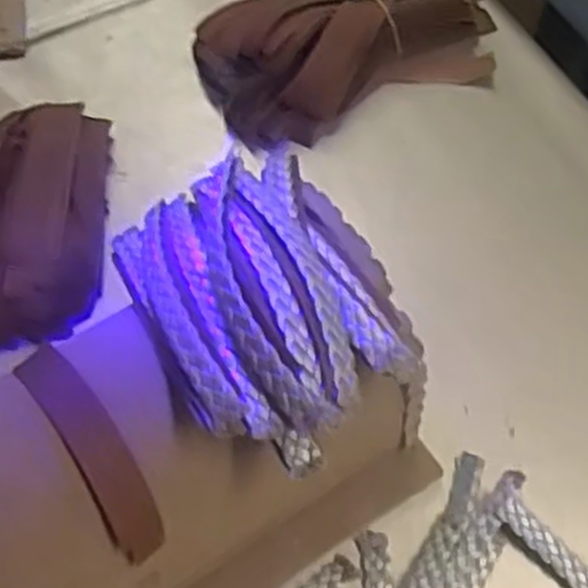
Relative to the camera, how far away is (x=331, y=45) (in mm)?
530

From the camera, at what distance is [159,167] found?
0.534m

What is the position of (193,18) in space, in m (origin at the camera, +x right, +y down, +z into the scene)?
(-0.062, -0.172, 0.575)

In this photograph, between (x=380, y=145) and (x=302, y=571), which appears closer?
(x=302, y=571)

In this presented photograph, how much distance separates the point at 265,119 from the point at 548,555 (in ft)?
0.959

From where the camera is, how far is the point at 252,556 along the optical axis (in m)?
0.424

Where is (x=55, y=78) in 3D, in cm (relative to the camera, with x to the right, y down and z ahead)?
(-14.4, -13.0, 56.2)

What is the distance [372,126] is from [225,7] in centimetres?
11.6

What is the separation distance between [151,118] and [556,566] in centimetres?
33.7

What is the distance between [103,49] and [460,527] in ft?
1.161

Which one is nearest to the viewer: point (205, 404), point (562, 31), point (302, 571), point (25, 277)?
point (205, 404)

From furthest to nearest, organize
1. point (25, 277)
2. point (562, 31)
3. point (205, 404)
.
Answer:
point (562, 31) → point (25, 277) → point (205, 404)

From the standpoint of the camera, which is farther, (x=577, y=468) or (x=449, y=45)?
(x=449, y=45)

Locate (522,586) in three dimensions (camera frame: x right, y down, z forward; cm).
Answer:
(11.1, 14.3, 43.7)

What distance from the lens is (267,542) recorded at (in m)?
0.426

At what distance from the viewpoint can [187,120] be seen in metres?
0.545

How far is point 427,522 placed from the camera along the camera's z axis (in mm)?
451

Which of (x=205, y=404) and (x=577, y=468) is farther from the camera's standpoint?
(x=577, y=468)

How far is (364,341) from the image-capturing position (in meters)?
0.364

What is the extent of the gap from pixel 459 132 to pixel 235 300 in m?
0.275

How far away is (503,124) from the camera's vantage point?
0.571m

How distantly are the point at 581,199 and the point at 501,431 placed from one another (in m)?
0.162

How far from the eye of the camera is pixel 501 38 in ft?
1.951
